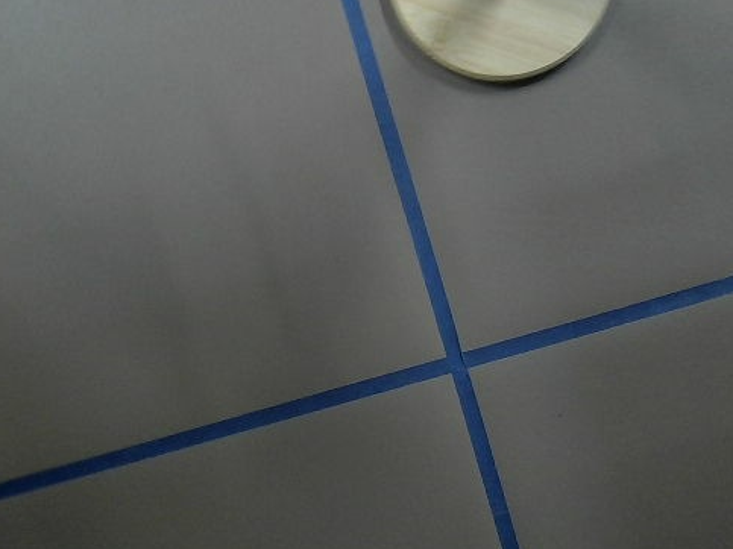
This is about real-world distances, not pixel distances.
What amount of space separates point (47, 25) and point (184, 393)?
0.231 meters

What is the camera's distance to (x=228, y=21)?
0.404 meters

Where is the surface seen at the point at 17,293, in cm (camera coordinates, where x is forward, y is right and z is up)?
(41.5, -20.7, -1.1)

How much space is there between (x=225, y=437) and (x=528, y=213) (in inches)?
8.73

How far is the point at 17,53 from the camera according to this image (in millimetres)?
406

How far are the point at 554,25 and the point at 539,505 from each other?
277 millimetres

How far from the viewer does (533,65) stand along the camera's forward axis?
395 mm

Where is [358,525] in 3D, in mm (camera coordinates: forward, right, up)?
(422, -5, -149)

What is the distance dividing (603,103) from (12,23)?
13.63 inches

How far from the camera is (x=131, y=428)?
1.376ft

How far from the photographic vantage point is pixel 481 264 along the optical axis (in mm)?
412

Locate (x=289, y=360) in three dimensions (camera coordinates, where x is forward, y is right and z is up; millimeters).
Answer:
(416, -46, -50)

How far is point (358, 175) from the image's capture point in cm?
40.9

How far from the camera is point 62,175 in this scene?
410mm

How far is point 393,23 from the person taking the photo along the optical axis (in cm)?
40.4

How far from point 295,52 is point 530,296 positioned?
7.74 inches

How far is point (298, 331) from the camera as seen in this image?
16.35 inches

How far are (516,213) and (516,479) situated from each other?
6.16 inches
